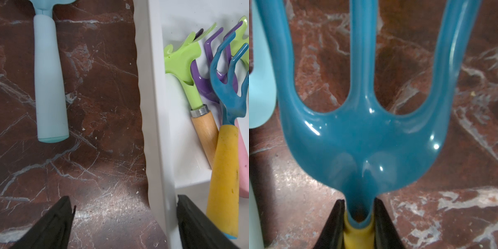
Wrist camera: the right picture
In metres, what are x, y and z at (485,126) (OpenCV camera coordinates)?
(0.074, 0.001, 0.103)

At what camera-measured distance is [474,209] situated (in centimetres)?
12.1

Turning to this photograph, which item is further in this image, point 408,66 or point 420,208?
point 420,208

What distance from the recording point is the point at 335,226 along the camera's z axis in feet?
0.220

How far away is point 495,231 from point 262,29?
21.7 cm

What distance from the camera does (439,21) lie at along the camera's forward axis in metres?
0.084

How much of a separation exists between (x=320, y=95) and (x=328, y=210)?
0.286ft

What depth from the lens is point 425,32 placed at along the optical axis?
8.5cm

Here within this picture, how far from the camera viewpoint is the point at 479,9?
84mm

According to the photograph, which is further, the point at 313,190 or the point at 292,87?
the point at 313,190

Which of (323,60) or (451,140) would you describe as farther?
(451,140)

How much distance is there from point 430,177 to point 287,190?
11.2cm

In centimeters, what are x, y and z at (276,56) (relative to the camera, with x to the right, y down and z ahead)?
(-5.9, -3.8, 7.9)

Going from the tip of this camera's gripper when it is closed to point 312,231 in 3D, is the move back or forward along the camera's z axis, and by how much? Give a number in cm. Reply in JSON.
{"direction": "forward", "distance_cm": 2.2}

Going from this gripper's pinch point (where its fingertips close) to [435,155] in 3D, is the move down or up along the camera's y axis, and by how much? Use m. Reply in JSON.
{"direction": "up", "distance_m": 0.031}

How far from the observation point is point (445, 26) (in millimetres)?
85

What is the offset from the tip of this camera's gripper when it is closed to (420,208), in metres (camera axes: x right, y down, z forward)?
(0.048, 0.012, 0.023)

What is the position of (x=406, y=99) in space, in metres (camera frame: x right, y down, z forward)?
(0.021, -0.015, 0.094)

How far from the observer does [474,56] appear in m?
0.090

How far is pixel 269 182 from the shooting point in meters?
0.102

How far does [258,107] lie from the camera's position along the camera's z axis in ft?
0.260

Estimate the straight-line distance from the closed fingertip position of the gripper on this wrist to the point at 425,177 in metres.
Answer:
0.053

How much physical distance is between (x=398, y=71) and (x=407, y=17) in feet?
0.087

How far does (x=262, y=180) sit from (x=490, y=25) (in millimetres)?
179
